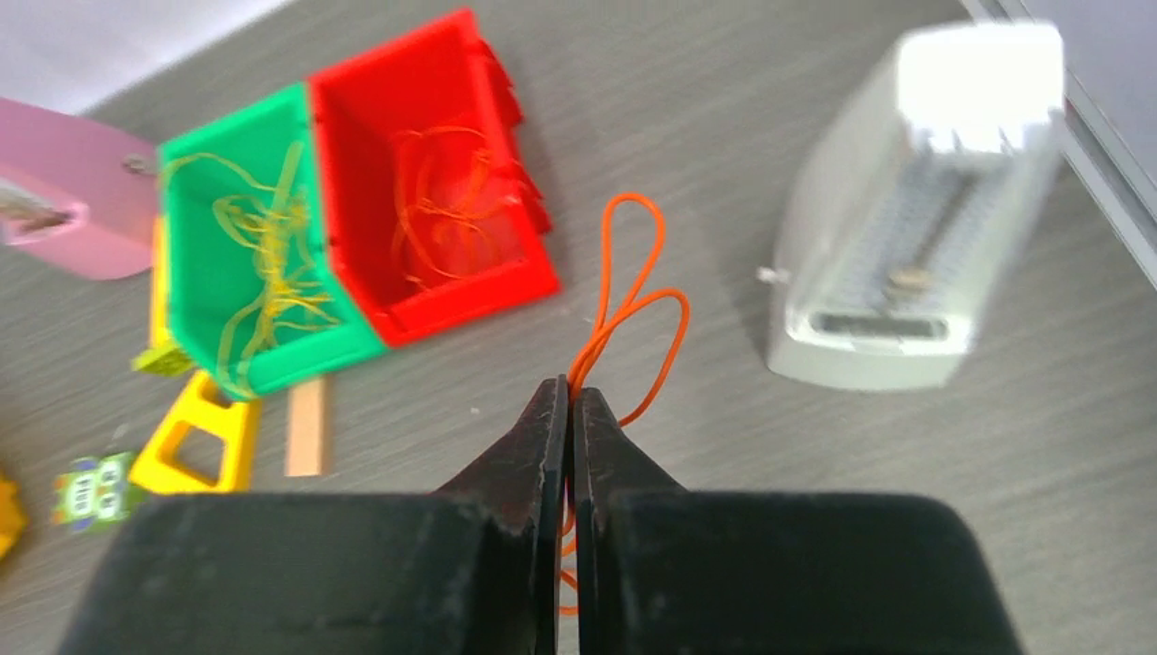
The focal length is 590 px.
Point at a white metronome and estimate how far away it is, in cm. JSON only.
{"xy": [925, 176], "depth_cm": 16.7}
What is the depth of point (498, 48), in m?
0.445
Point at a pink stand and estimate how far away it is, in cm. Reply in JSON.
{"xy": [66, 153], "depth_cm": 43.4}
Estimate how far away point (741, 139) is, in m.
0.376
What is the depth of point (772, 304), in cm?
33.3
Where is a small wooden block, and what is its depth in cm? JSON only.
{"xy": [307, 446], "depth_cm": 39.8}
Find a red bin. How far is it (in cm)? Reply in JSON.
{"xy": [431, 198], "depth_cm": 42.5}
